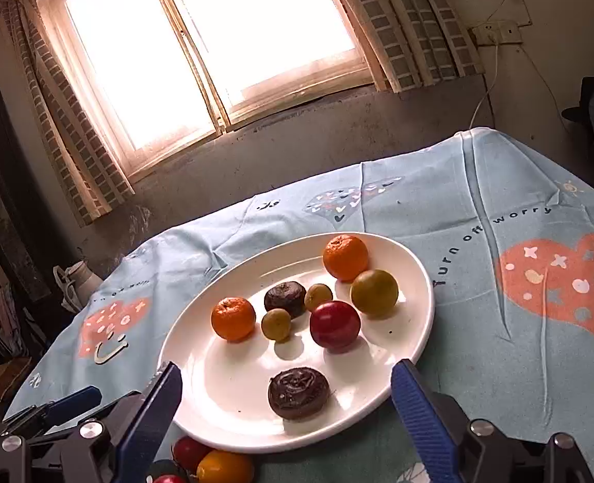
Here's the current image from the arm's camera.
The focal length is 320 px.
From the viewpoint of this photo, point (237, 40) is 92.0 cm away.
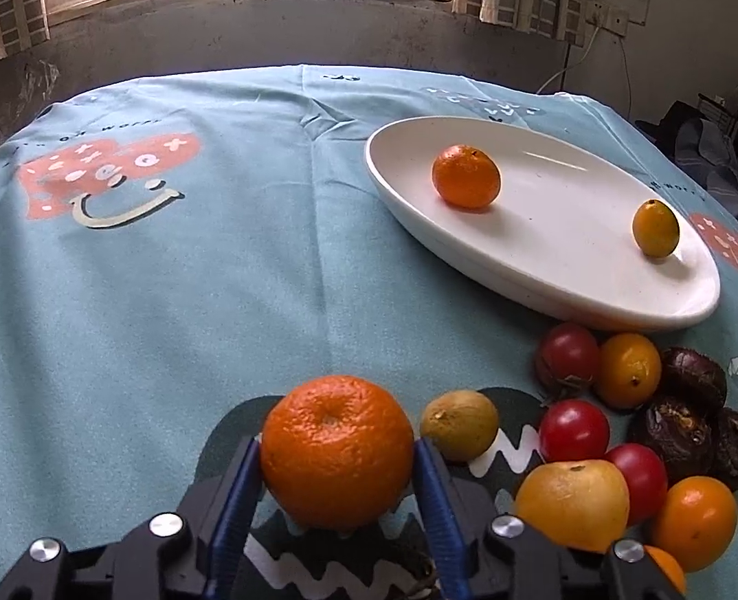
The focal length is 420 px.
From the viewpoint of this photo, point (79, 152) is 27.7 cm away.
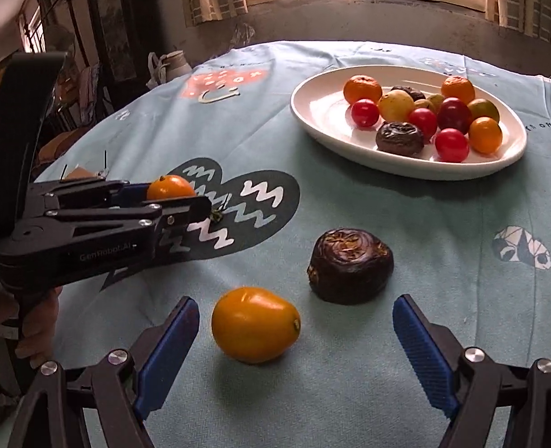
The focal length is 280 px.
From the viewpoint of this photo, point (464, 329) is 11.3 cm away.
